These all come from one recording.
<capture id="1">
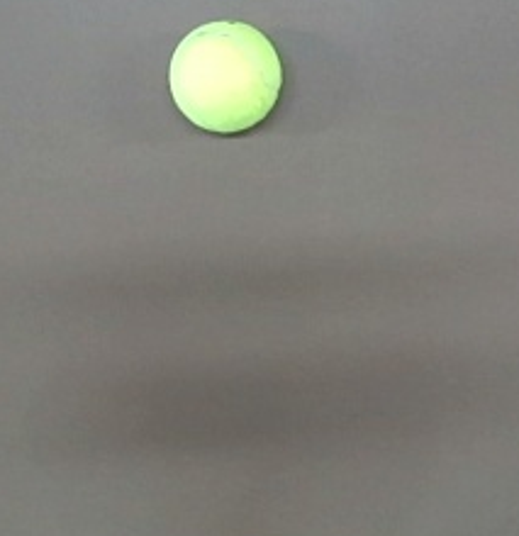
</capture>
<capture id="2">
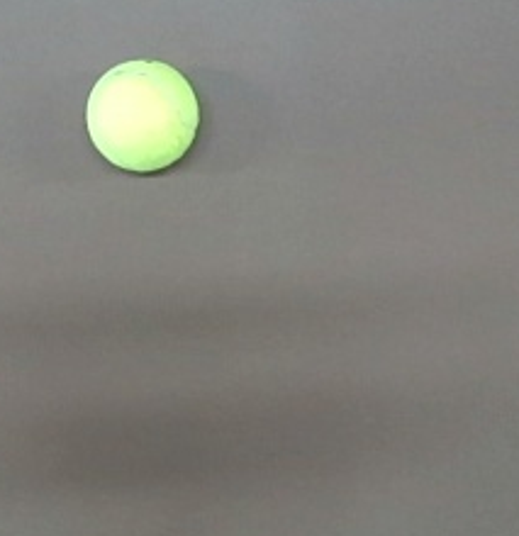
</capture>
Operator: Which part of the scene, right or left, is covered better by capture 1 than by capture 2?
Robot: Left.
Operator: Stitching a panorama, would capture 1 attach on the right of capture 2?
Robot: No.
